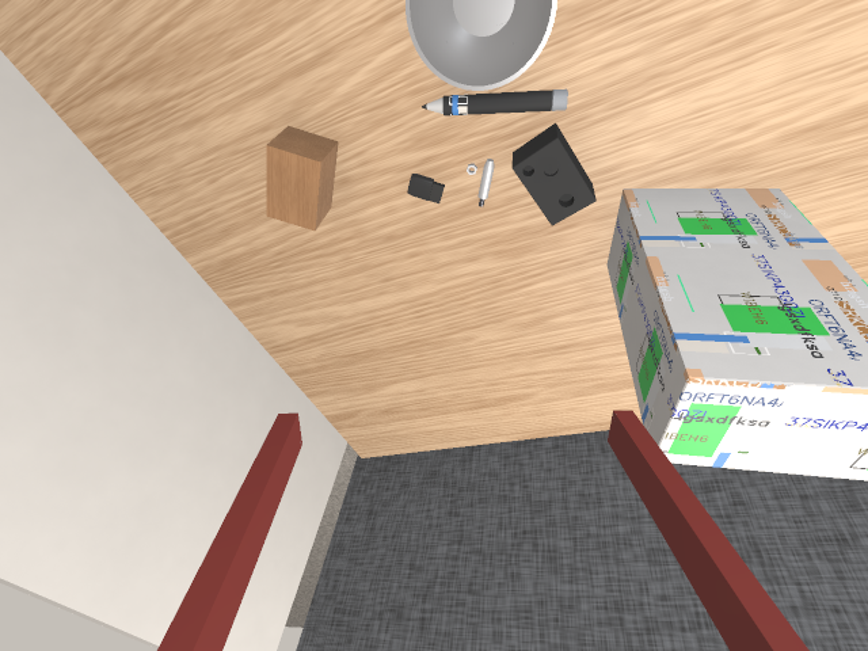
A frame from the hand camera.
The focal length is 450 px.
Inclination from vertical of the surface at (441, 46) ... 34 degrees
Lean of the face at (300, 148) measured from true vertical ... 1 degree
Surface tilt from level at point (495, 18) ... 0 degrees
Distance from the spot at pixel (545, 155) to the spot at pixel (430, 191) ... 12.6 centimeters
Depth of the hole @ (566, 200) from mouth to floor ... 1.2 centimeters
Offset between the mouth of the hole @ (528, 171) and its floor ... 1.2 centimeters
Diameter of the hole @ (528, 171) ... 1.0 centimeters
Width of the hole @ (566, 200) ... 1.4 centimeters
